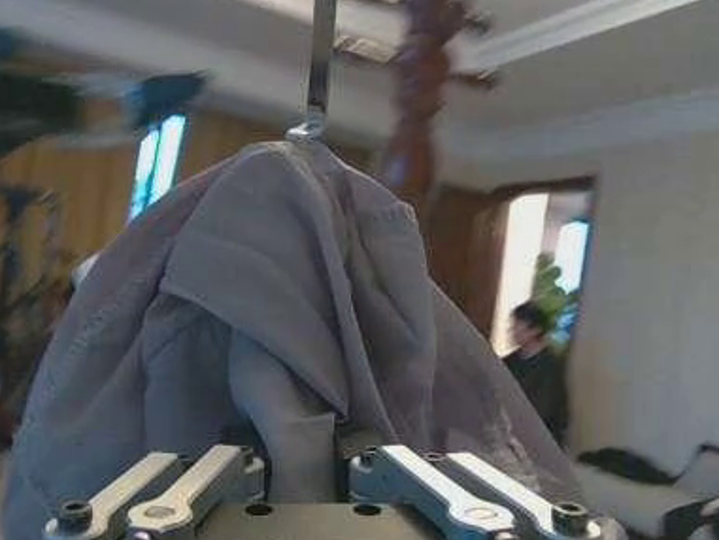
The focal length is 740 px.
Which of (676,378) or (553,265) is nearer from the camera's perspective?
(676,378)

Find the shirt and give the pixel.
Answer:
[251, 286]

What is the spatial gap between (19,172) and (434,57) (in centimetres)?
417.9

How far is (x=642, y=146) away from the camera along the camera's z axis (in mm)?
4615

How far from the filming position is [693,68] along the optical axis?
13.029 ft

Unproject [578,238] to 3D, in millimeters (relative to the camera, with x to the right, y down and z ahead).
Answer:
(1381, -199, 4940)

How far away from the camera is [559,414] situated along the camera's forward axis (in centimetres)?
415.5

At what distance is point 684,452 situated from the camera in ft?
13.263

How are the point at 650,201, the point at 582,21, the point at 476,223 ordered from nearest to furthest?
the point at 582,21 < the point at 650,201 < the point at 476,223

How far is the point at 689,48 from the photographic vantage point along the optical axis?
3.733 metres

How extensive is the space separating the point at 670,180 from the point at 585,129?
0.751m

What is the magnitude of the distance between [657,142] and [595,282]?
88.9 centimetres

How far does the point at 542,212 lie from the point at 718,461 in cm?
204.7

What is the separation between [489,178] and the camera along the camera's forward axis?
218.99 inches

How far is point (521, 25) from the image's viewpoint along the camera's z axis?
401.1 centimetres

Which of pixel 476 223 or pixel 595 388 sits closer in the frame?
pixel 595 388

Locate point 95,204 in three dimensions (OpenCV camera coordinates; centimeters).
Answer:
(-180.9, -44.8, 487.5)

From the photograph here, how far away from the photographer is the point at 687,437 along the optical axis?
4.039 m
